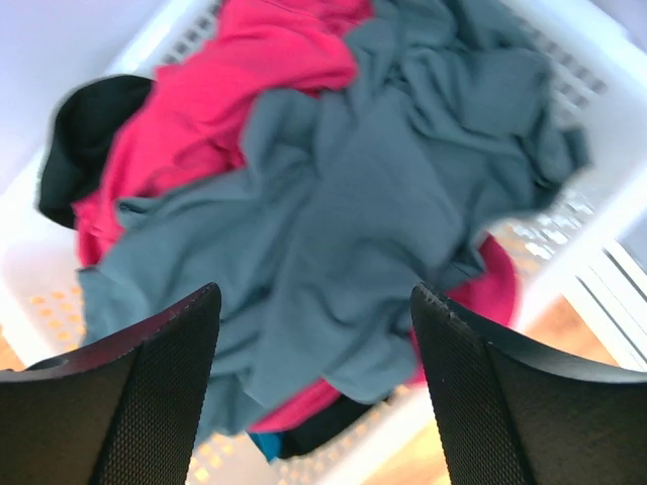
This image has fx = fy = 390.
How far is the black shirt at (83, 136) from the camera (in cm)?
23.5
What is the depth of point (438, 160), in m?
0.232
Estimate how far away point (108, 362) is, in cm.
7.6
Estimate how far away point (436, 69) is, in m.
0.224
